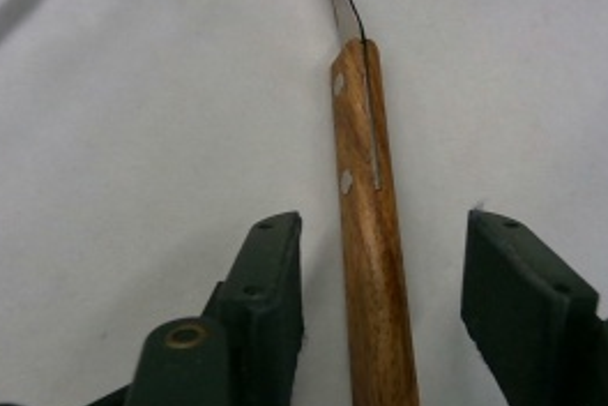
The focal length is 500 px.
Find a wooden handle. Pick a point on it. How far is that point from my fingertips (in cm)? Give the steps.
Where the fingertips would meet: pixel (385, 250), depth ≈ 11.4 cm
Wooden handle: pixel (374, 275), depth ≈ 11.0 cm
Forward = object depth - fingertip depth = 11.0 - 11.4 = -0.4 cm
Right of the fingertips ≈ -0.3 cm
Down from the fingertips ≈ 0.5 cm
Distance = √(forward² + right² + down²) = √((-0.4)² + (-0.3)² + 0.5²) = 0.7 cm
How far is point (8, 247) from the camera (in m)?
0.12
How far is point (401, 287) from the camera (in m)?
0.11
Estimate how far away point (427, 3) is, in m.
0.15
